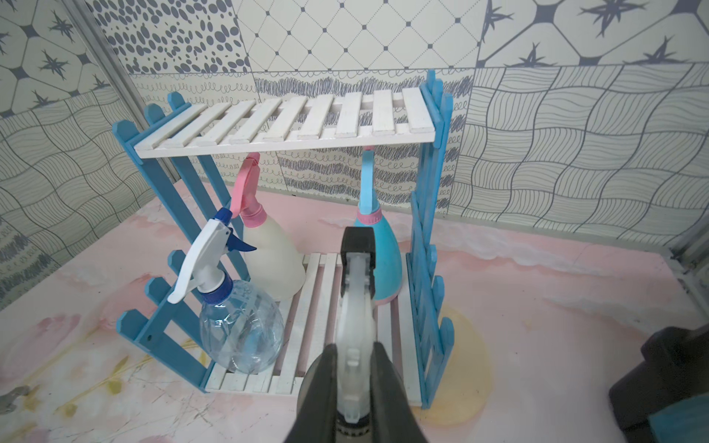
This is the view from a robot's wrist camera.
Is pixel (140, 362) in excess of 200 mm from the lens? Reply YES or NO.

YES

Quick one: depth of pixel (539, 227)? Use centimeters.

50.1 cm, roughly.

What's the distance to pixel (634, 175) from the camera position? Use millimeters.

Roughly 396 mm from the viewpoint.

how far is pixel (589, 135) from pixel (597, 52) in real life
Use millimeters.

I get 112 mm.

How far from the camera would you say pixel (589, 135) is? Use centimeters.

That's 38.2 cm.

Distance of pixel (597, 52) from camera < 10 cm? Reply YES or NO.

NO

